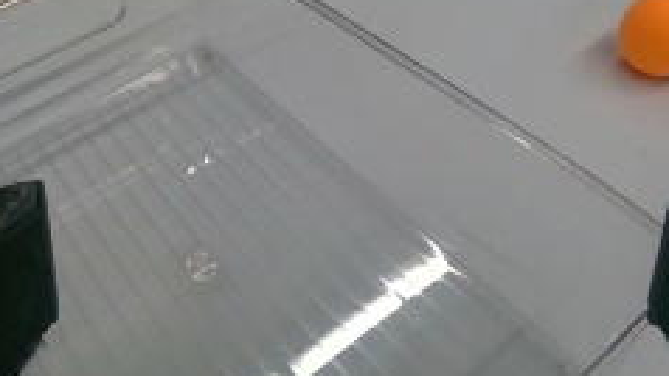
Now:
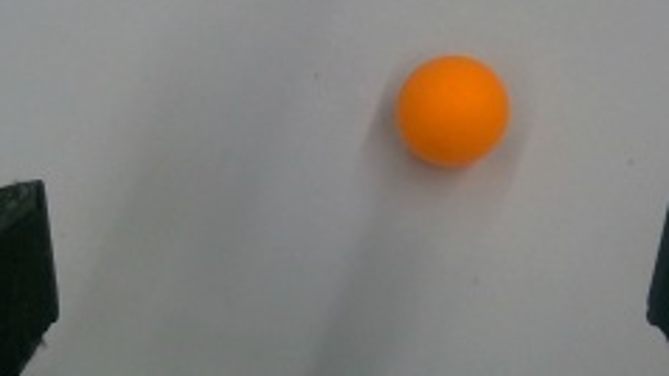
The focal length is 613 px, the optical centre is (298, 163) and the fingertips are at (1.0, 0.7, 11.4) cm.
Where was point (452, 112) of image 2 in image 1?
[664, 27]
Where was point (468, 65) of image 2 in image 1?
out of view
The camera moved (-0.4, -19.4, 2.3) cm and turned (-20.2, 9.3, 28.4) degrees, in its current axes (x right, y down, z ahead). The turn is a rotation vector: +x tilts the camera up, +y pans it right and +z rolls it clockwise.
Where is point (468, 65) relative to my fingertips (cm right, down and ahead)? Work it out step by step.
Match in image 1: out of view, so can't triangulate
Depth by eye ≈ 21.5 cm
Right of the camera = (x - centre x) · depth / focal length = (468 - 298) · 21.5 / 613 = 6.0 cm
Down from the camera = (y - centre y) · depth / focal length = (65 - 163) · 21.5 / 613 = -3.4 cm
From the fingertips = (right, down, depth) - fingertips = (6.0, -3.4, 21.5) - (1.0, 0.7, 11.4) = (5.0, -4.1, 10.1) cm
Is that point where the fingertips would close? no
